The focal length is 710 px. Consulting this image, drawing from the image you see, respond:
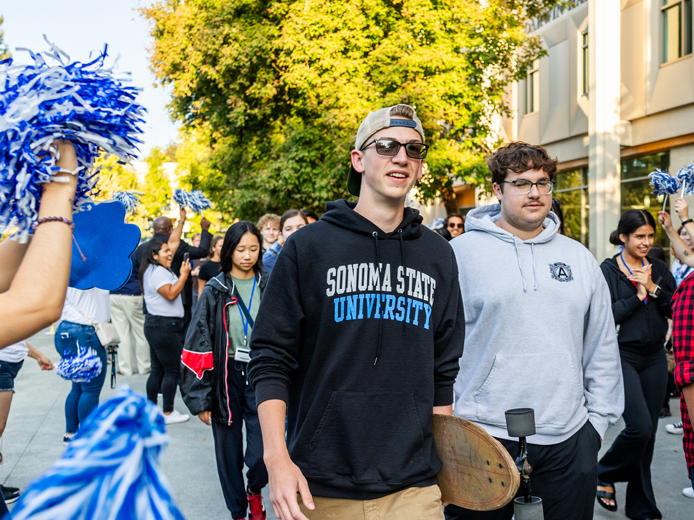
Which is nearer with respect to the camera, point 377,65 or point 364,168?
point 364,168

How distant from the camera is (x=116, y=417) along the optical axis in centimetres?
105

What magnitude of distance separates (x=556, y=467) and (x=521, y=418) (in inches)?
19.7

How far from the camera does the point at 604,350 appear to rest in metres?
3.17

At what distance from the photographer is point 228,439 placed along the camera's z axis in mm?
4734

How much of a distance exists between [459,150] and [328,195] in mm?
3030

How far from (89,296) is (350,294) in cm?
433

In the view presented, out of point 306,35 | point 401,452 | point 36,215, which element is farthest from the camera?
point 306,35

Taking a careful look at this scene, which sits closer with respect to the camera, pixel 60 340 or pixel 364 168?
pixel 364 168

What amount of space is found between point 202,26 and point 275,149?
3.20 metres

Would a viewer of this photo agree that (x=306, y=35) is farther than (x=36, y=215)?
Yes

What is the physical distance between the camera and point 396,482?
8.04 feet

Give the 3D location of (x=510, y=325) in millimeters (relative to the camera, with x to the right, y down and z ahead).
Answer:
(711, 286, 3013)

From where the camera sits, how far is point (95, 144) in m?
1.61

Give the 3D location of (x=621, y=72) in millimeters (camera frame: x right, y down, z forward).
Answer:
(6408, -4378, 16148)

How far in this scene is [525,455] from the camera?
9.18 ft

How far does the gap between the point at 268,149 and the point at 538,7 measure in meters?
7.45

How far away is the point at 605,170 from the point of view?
52.4 ft

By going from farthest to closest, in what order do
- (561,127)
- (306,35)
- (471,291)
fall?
(561,127) > (306,35) > (471,291)

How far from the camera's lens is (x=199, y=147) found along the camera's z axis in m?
32.5

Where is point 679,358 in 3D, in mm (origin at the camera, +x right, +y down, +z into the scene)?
(1293, 384, 2650)

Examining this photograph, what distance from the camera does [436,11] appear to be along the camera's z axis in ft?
46.4

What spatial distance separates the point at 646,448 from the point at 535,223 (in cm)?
229
